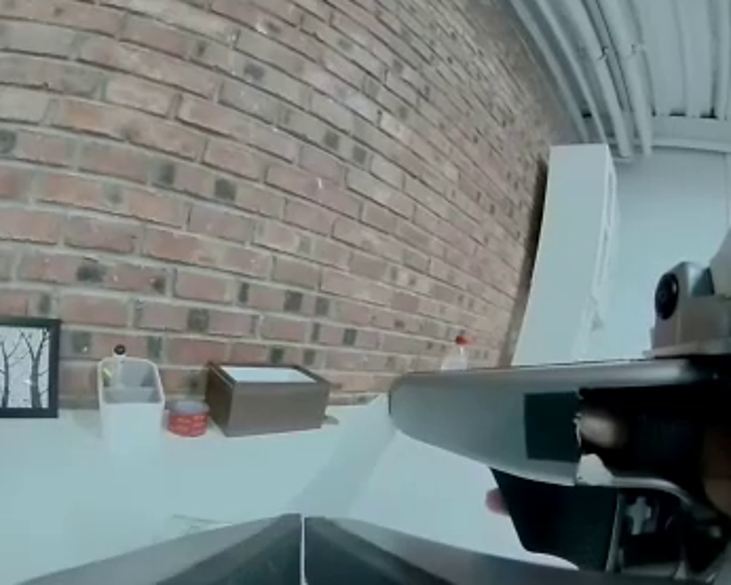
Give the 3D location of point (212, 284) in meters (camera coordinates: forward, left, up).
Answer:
(0.518, 0.263, 0.022)

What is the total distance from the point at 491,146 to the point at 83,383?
1.351 m

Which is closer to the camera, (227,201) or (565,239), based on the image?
(227,201)

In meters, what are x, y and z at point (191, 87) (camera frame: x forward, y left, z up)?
(0.458, 0.269, 0.359)

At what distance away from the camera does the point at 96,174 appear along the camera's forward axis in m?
0.372

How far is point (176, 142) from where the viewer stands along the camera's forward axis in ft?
1.487

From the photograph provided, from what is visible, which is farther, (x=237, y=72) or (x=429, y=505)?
(x=237, y=72)

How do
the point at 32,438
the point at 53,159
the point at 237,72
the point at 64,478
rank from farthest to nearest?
the point at 237,72 → the point at 53,159 → the point at 32,438 → the point at 64,478

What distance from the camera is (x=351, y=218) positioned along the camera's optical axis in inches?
28.42

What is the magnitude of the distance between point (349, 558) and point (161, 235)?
52.8cm

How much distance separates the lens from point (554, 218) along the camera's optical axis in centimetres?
135.3

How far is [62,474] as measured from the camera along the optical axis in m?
0.215

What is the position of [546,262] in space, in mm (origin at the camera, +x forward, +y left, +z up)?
(1341, -768, 145)

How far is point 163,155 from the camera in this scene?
1.449 feet

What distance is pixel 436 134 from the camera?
0.907 m

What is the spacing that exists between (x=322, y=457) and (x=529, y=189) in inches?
56.86

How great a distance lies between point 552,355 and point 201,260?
1.304 metres

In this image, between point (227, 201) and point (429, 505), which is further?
point (227, 201)

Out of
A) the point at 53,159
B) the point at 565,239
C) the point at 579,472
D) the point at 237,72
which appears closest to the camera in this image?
the point at 579,472

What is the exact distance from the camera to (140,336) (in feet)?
1.426

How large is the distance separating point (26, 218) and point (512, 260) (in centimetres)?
150.7

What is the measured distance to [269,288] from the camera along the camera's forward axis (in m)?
0.598

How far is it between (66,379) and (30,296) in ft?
0.464
